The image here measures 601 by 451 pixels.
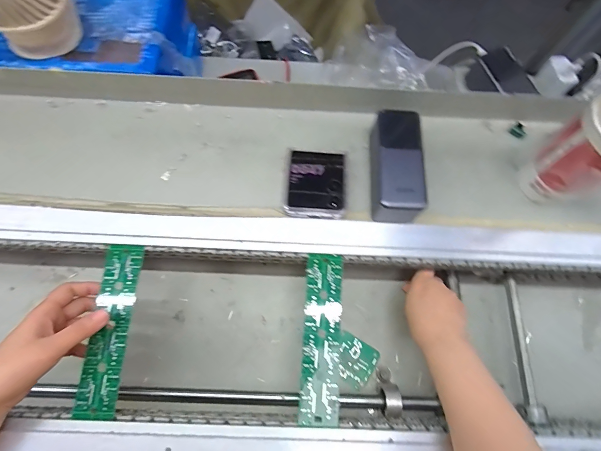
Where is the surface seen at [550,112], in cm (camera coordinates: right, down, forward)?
(32.9, -14.9, 44.6)

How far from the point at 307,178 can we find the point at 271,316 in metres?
0.21

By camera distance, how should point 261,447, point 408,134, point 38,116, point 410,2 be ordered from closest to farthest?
1. point 261,447
2. point 408,134
3. point 38,116
4. point 410,2

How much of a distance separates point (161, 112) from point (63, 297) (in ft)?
0.84

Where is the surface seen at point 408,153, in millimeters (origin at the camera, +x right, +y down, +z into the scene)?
(127, -84, 396)

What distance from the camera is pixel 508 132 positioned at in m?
0.47

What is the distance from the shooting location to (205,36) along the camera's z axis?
3.154ft

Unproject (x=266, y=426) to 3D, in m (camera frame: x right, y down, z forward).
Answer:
(-0.034, 0.206, 0.346)

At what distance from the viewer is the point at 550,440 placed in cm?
34.9

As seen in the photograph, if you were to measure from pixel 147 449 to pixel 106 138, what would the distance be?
37.1 cm

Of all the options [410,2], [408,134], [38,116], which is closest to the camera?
[408,134]

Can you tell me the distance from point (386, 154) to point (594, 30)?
1.583 feet

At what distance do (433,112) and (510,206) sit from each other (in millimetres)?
160

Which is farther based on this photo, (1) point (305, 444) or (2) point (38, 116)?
(2) point (38, 116)

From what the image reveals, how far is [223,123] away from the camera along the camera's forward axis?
1.495 ft

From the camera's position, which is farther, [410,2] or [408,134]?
[410,2]

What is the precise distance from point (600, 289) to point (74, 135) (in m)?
0.79

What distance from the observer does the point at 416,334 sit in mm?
398

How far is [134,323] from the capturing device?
0.47m

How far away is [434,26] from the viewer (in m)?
1.51

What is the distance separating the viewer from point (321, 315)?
1.275 ft

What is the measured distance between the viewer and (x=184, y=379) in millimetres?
452

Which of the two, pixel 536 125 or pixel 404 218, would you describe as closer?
pixel 404 218
